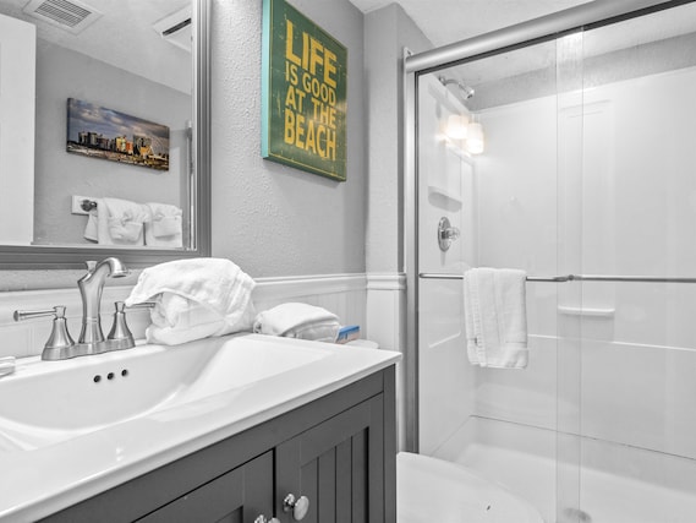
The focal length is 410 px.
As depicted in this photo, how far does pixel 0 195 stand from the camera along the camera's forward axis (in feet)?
2.44

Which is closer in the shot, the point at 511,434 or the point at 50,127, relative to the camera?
the point at 50,127

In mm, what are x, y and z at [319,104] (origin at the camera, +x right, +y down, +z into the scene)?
(-104, -583, 1523)

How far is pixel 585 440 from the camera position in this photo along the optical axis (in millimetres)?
1430

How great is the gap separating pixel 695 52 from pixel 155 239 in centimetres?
169

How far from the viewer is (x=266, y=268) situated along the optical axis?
1.29 m

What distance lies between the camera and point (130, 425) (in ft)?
1.53

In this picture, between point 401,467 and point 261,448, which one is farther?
point 401,467

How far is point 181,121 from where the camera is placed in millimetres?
1035

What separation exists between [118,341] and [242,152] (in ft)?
2.08

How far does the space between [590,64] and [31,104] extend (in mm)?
1612

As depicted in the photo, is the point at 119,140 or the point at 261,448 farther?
the point at 119,140

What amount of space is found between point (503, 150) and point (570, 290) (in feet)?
1.90

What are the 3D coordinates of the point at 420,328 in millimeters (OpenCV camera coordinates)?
(315, 293, 1765)

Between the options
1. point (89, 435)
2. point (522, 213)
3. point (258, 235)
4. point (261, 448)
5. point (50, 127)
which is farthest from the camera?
point (522, 213)

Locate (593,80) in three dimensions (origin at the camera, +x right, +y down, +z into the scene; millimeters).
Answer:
(856, -630, 1392)

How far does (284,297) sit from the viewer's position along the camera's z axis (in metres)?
1.33

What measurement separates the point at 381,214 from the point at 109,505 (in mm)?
1522

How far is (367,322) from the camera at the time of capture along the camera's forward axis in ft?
5.98

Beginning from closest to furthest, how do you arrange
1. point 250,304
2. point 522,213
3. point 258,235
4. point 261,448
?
point 261,448
point 250,304
point 258,235
point 522,213

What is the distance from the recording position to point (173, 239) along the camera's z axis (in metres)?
1.02

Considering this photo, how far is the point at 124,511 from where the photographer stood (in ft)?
1.32

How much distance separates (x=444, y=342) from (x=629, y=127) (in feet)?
3.36
